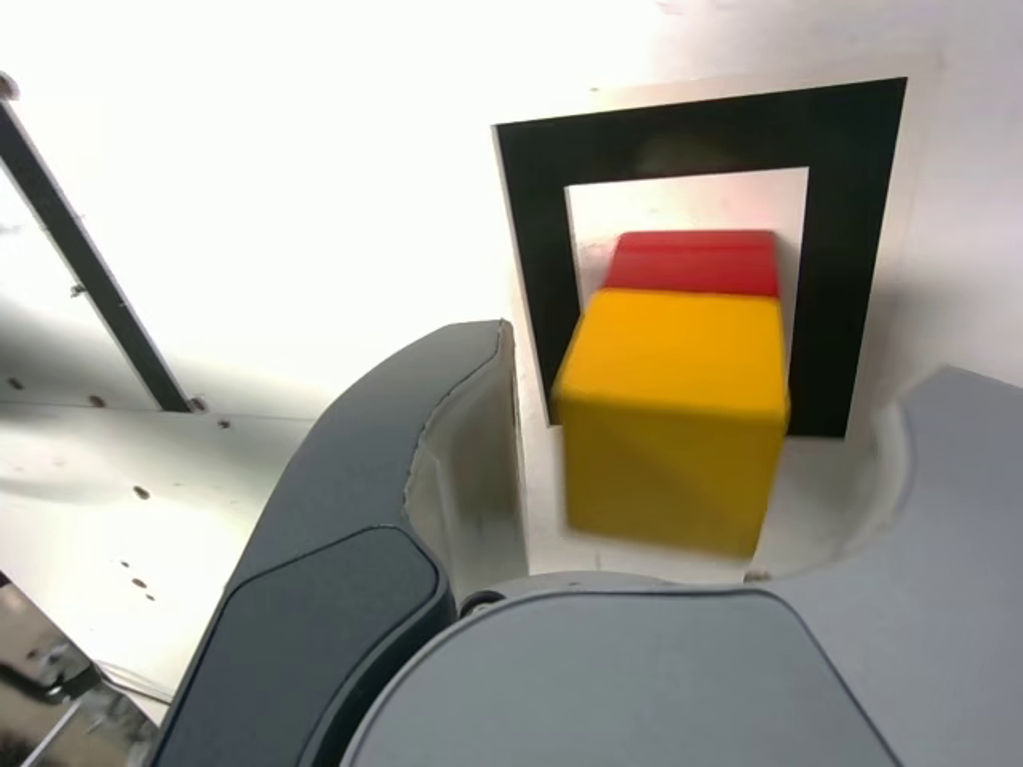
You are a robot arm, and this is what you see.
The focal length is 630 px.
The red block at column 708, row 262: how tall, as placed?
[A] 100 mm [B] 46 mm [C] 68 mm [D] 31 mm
D
